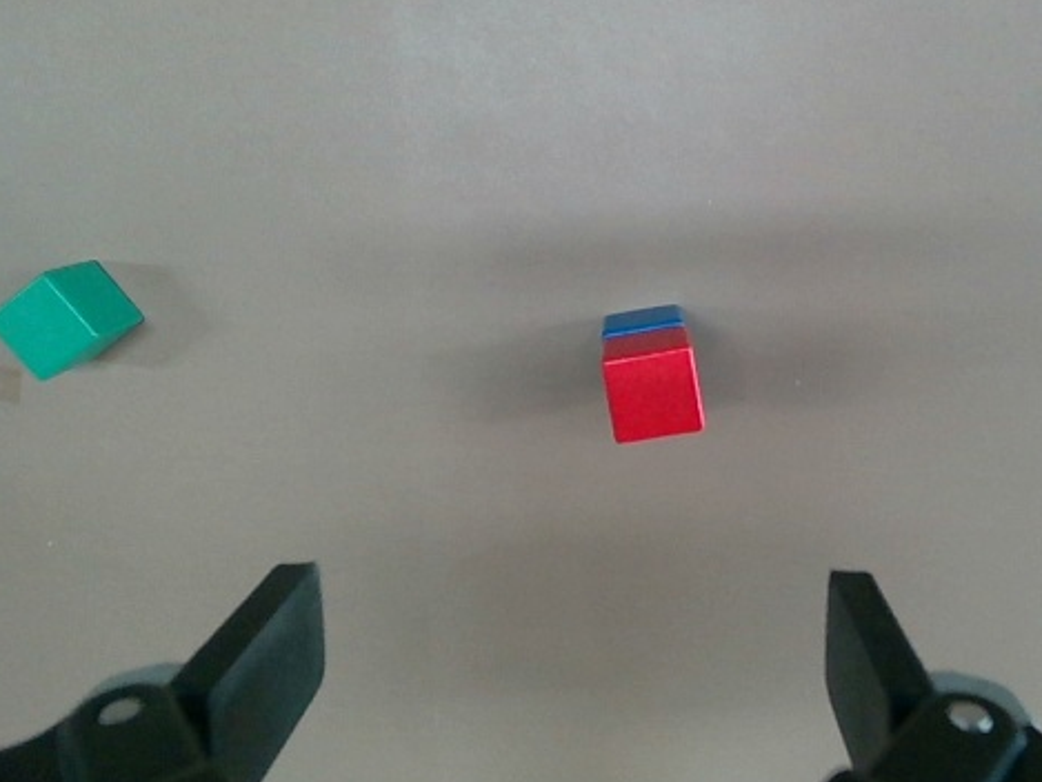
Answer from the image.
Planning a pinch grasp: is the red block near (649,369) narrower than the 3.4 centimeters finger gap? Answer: No
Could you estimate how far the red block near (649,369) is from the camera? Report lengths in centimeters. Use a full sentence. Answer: The camera sees the red block near (649,369) at a depth of 46.6 centimeters.
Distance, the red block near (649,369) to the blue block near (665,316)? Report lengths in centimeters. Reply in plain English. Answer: Straight-line distance, the red block near (649,369) to the blue block near (665,316): 7.1 centimeters.
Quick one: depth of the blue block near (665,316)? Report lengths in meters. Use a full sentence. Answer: The range from the camera to the blue block near (665,316) is 0.531 meters.
